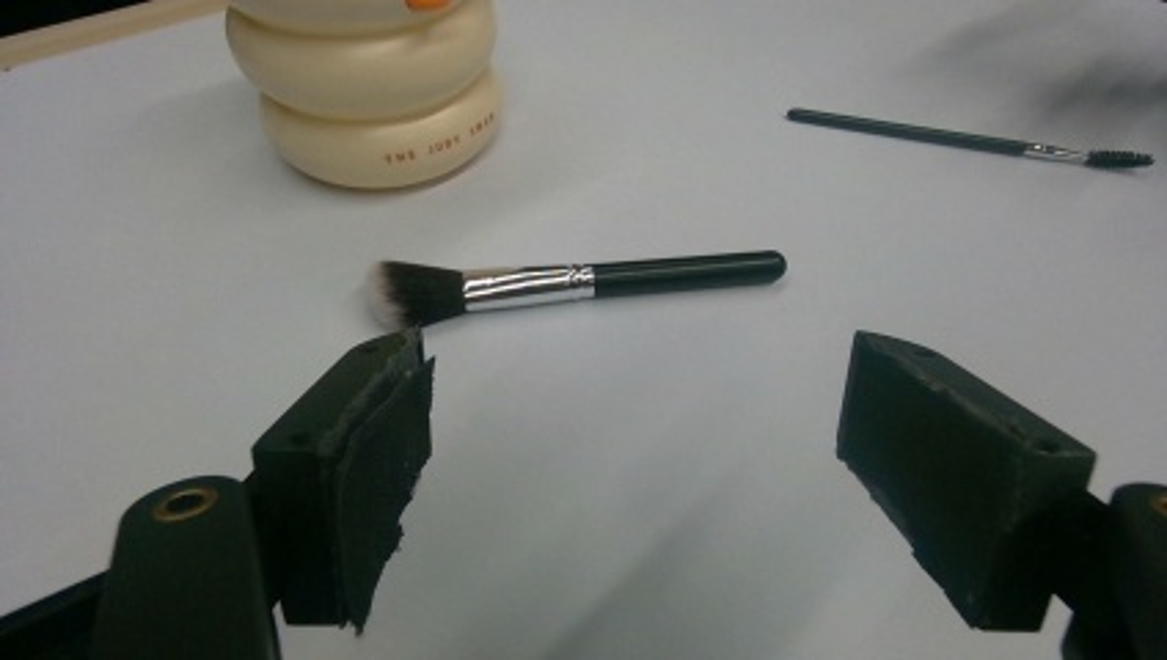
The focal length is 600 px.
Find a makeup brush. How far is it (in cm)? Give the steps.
Position in the image: (419, 295)
Edge pixels: (370, 296), (750, 285)
Apparent size = √((750 - 370)² + (296 - 285)²) = 380 px
True size ≈ 13.9 cm
Depth = focal length × true size / apparent size = 600 × 13.9 / 380 = 21.9 cm
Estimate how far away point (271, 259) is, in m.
0.226
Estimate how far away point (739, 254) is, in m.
0.226
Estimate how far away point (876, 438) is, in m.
0.090
